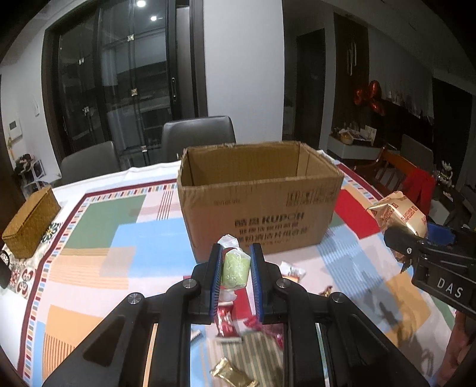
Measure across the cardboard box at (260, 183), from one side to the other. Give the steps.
Physical size ≈ 19.9 cm
Edges: (255, 144), (269, 253)
Apparent size = √((269 − 255)² + (253 − 144)²) = 110 px
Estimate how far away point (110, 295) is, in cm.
22.8
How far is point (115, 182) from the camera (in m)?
0.555
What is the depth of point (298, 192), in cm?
22.8
